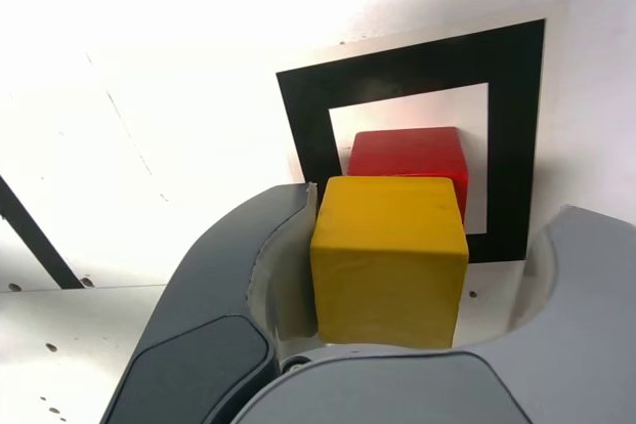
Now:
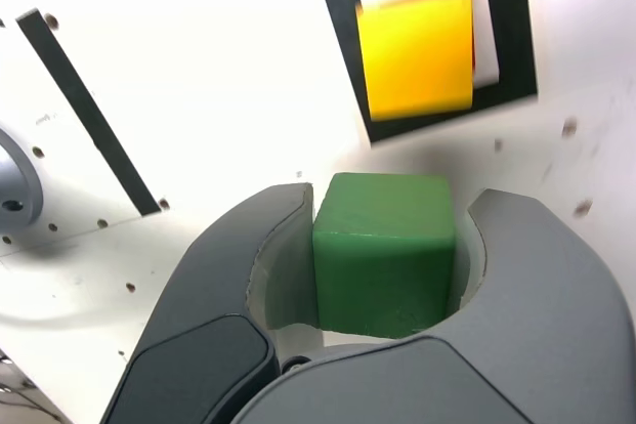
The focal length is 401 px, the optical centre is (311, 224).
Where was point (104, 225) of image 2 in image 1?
[18, 289]
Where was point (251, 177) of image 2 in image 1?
hidden
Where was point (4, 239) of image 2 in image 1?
out of view
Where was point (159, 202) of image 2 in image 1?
[81, 279]
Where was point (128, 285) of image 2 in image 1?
[48, 345]
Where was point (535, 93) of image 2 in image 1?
[521, 252]
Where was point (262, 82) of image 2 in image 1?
[204, 187]
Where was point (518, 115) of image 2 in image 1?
[499, 268]
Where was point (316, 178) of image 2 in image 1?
hidden
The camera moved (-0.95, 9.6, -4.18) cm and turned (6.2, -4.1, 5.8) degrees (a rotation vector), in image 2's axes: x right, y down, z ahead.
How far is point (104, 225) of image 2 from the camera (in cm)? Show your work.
Same point in image 1: (18, 289)
Lens distortion: small
Corrected for the turn = (18, 289) rotated by (-6.2, 4.1, -5.8) degrees = (63, 358)
Shift in y = 358 − 225 = 133 px
Pixels from centre = 358 − 224 = 134 px
Depth = (focal length × move down − pixels from centre × move ahead) ÷ shift = (401 × 9.6 − 134 × (-4.18)) ÷ 133 = (3849.6 − (-560.12)) ÷ 133 = 4409.72 ÷ 133 = 33.2 cm
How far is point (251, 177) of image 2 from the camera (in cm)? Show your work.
Same point in image 1: hidden, so can't triangulate
Depth by eye ≈ 28.2 cm
